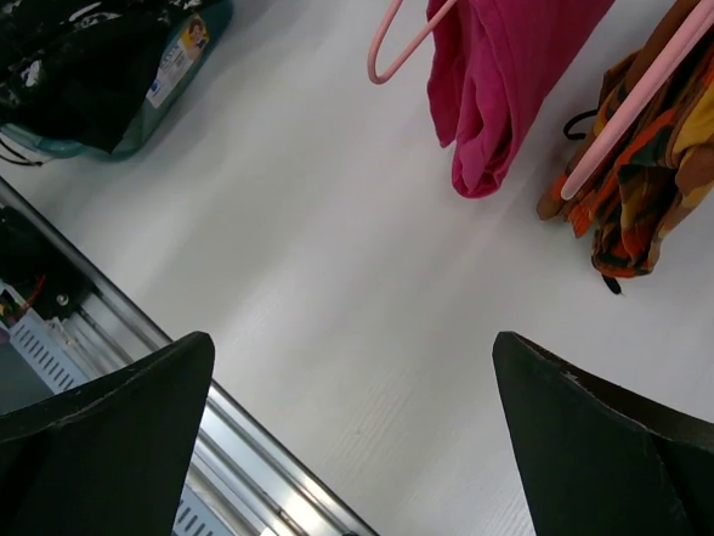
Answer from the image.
[request] The spot at pixel x=632, y=179 is how far from the camera?
A) 77.4cm
B) 28.0cm
C) 55.2cm
D) 39.3cm
[reply] B) 28.0cm
[request] How do the spot at pixel x=38, y=347 and the spot at pixel x=407, y=462 compare, which is closer to the camera?
A) the spot at pixel x=407, y=462
B) the spot at pixel x=38, y=347
[reply] A) the spot at pixel x=407, y=462
[request] How far apart, point to point, are the spot at pixel x=402, y=418 and the spot at pixel x=517, y=508?
A) 6.0cm
B) 12.8cm
C) 27.4cm
[reply] B) 12.8cm
